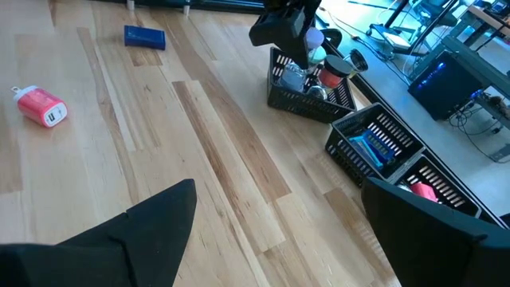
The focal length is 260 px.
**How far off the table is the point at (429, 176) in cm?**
3.9 centimetres

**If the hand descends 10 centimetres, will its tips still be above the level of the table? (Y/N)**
Y

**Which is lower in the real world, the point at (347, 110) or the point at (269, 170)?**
The point at (269, 170)

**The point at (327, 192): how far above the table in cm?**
0.0 centimetres

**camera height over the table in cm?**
27.8 centimetres

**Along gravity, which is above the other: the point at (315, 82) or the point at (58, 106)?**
The point at (315, 82)

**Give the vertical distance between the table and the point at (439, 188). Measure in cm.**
3.7 centimetres

